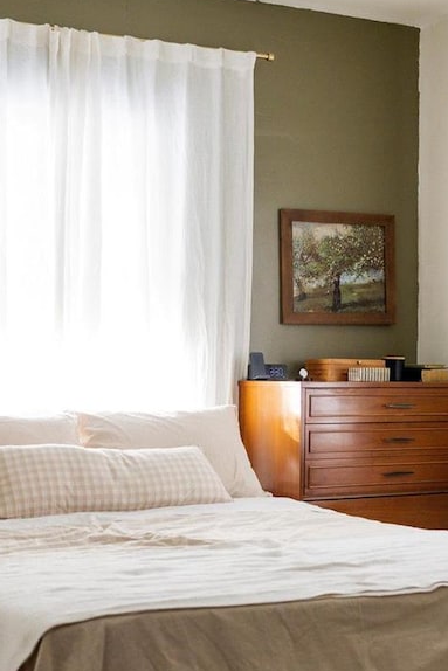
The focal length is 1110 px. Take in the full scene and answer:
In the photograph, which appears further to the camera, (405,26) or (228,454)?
(405,26)

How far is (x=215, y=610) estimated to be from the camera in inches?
85.2

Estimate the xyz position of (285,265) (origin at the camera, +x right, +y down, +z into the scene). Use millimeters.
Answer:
(268, -299, 4851)

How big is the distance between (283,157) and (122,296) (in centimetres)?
103

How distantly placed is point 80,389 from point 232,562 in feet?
5.85

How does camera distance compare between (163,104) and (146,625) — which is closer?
(146,625)

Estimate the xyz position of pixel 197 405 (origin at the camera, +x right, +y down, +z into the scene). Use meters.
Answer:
(-0.11, 0.28, 4.53)

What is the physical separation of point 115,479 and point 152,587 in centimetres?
142

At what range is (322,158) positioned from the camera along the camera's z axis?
16.4ft

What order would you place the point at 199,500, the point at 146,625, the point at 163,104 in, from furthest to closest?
1. the point at 163,104
2. the point at 199,500
3. the point at 146,625

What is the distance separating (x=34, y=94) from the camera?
4304mm

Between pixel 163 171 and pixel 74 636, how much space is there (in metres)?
2.82

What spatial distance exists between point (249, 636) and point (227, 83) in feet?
9.92

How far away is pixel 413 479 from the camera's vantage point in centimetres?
454

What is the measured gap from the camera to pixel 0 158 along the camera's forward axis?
4.20 m

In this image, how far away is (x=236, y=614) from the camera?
2180mm

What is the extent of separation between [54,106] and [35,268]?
0.63m

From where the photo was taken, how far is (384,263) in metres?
5.12

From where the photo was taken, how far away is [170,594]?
2.22 metres

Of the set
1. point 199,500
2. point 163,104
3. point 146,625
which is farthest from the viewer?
point 163,104

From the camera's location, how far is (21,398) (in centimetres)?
418

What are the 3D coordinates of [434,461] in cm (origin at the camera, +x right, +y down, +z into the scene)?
(88, 52, 462)
